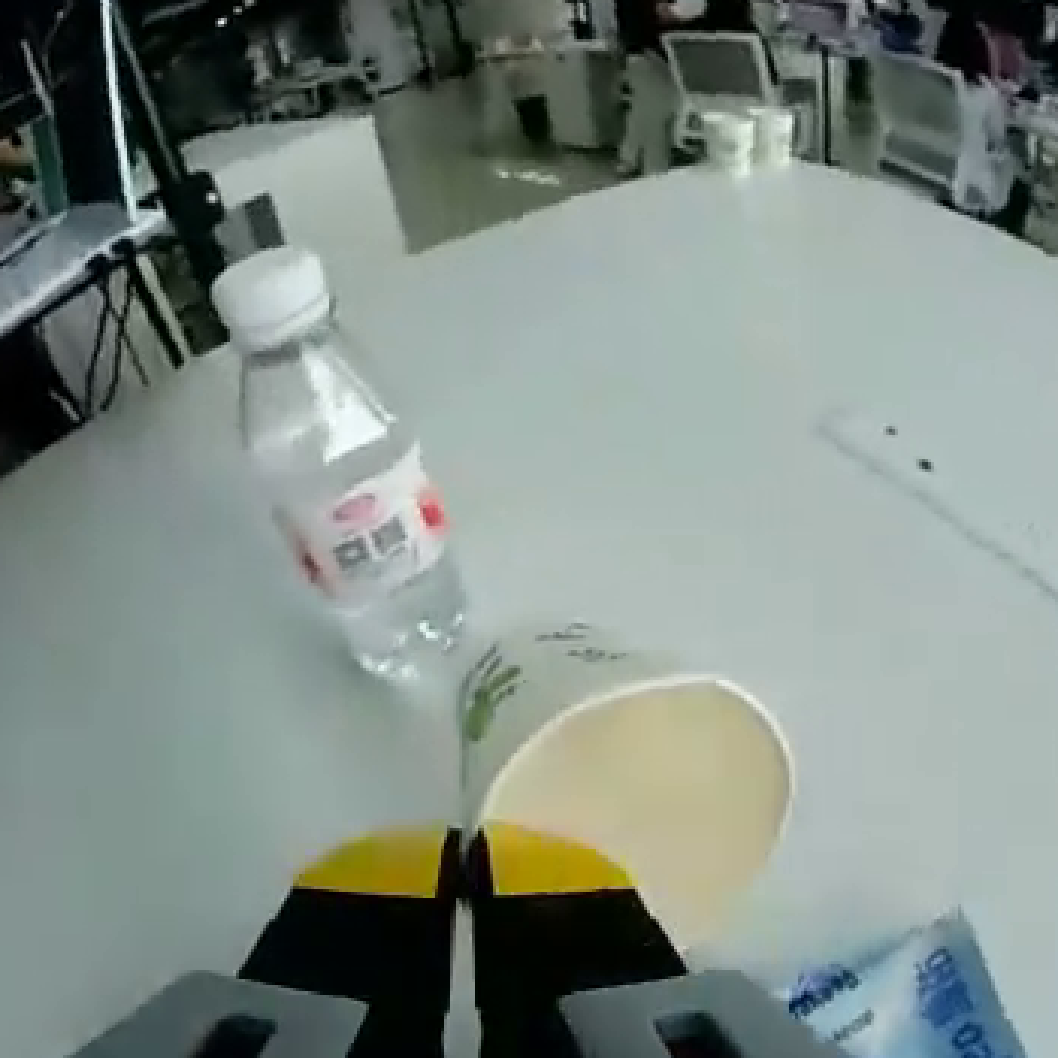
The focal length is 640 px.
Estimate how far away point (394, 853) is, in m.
0.10
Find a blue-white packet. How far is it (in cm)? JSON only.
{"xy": [905, 989], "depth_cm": 12.8}
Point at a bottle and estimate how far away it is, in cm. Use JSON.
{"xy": [355, 503], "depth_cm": 19.0}
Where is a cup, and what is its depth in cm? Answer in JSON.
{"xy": [630, 754], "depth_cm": 10.6}
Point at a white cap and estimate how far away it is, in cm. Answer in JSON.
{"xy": [276, 294], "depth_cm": 15.5}
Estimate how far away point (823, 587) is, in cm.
25.9
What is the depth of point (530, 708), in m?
0.12
